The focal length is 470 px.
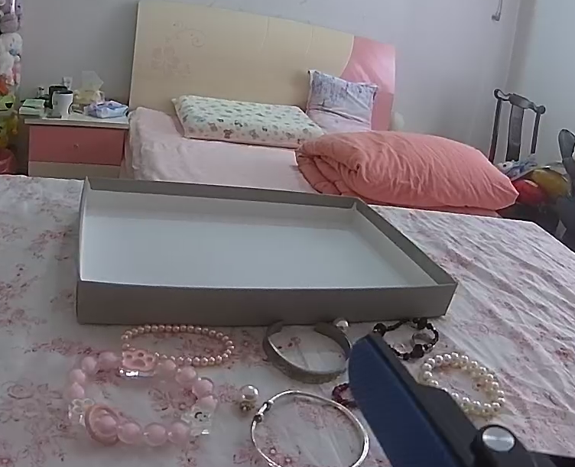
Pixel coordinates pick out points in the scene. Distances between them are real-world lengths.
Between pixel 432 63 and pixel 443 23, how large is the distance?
28.2 cm

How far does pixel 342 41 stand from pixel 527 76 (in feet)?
4.995

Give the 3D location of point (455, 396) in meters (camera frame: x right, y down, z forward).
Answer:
(0.131, 0.119, 0.322)

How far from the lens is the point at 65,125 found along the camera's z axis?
72.45 inches

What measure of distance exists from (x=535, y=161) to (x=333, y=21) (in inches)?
56.76

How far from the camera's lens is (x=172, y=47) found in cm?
213.0

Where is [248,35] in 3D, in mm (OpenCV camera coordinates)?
(-163, -1004, 2250)

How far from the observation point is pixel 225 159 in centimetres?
176.2

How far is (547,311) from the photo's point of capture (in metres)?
0.489

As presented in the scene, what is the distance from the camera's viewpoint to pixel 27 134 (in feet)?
6.035

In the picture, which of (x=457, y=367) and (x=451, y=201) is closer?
(x=457, y=367)

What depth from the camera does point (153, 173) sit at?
4.908ft

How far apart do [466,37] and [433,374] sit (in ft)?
10.084

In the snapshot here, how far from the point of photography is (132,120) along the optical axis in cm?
202.5

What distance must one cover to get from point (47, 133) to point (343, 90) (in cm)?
151.5

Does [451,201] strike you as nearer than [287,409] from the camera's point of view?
No

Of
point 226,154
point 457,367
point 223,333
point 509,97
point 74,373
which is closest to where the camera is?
point 74,373

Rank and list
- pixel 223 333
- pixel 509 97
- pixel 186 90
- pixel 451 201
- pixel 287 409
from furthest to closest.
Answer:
pixel 509 97, pixel 186 90, pixel 451 201, pixel 223 333, pixel 287 409

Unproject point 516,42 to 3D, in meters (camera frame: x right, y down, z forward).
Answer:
(1.785, -1.324, 2.983)

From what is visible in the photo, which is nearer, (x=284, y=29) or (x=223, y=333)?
(x=223, y=333)

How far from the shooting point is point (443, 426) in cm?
8.0

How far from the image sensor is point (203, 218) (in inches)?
19.57

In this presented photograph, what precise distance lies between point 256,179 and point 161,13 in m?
1.083
